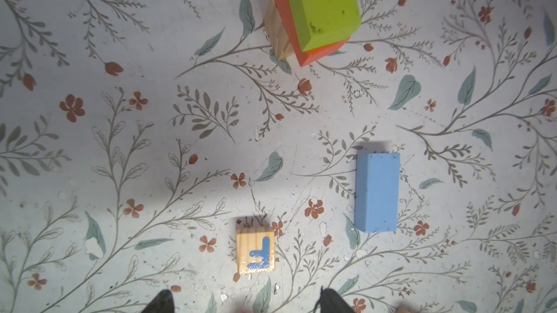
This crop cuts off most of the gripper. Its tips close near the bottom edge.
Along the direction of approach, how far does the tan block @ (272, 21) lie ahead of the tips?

Along the tool axis, the tan block @ (272, 21) sits beyond the tool tip by 4.7 inches.

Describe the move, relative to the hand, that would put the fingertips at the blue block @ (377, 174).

Expressed in the hand's own frame, the displacement to the blue block @ (377, 174) is 4.1 inches right, 0.6 inches up and 3.6 inches forward.

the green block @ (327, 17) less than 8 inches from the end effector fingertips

yes

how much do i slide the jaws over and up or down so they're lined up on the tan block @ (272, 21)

Aligning the claw with the tan block @ (272, 21) in the gripper's own frame takes 0.7 inches right and 4.5 inches up.

